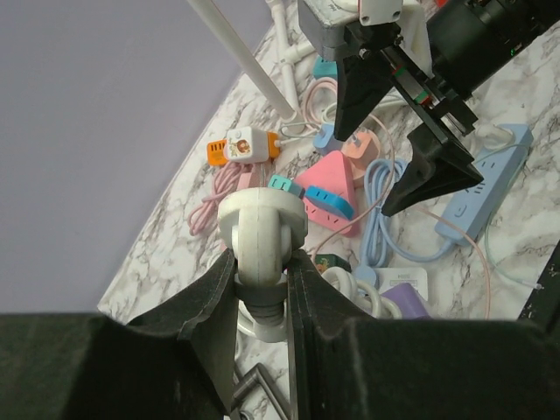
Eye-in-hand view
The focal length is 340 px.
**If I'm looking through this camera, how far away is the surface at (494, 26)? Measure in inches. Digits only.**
7.9

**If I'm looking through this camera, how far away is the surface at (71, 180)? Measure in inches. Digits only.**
26.1

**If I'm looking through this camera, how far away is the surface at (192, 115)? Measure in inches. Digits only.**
31.7

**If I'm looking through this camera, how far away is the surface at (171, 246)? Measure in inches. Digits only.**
29.1

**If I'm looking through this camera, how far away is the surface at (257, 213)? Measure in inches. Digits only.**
4.6

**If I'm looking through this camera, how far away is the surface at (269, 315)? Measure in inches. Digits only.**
5.2

